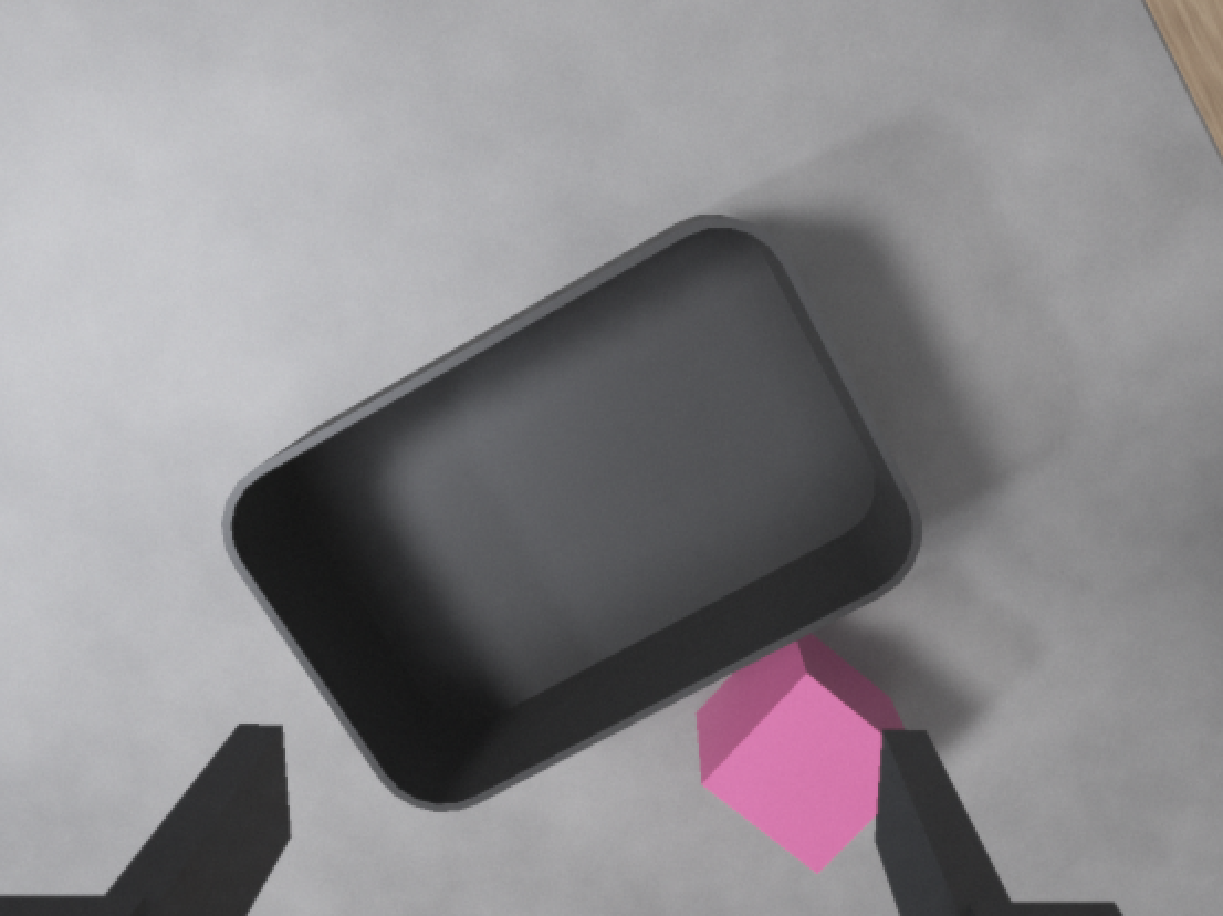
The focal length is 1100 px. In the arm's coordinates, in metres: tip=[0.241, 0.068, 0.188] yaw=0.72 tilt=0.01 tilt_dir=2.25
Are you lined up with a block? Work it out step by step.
Block: pixel (797, 748)
Spot straight below the gripper: (619, 492)
Error right in the image ≈ 0.052 m
Error up in the image ≈ -0.063 m
Image right, in the arm's axes = (cos(yaw), sin(yaw)) = (cos(0.72), sin(0.72)) = (0.752, 0.659)
Image up, in the arm's axes = (-sin(yaw), cos(yaw)) = (-0.659, 0.752)
Move = error right · image right + error up · image up = 0.052 · (0.752, 0.659) + (-0.063) · (-0.659, 0.752) = (0.081, -0.013) m
New position = tip + move = (0.241, 0.068) + (0.081, -0.013) = (0.322, 0.055) m
Distance to move = √(0.081² + (-0.013)²) = 0.082 m
Lined up (within 0.02 m)? 0.082 ≥ 0.02, so no
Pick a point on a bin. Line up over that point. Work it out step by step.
Bin: pixel (578, 516)
Spot straight below the gripper: (619, 492)
Error right in the image ≈ -0.013 m
Error up in the image ≈ -0.009 m
Image right, in the arm's axes = (cos(yaw), sin(yaw)) = (cos(0.72), sin(0.72)) = (0.752, 0.659)
Image up, in the arm's axes = (-sin(yaw), cos(yaw)) = (-0.659, 0.752)
Move = error right · image right + error up · image up = -0.013 · (0.752, 0.659) + (-0.009) · (-0.659, 0.752) = (-0.004, -0.015) m
New position = tip + move = (0.241, 0.068) + (-0.004, -0.015) = (0.237, 0.053) m
Distance to move = √((-0.004)² + (-0.015)²) = 0.016 m
Lined up before the move (within 0.02 m)? 0.016 < 0.02, so yes
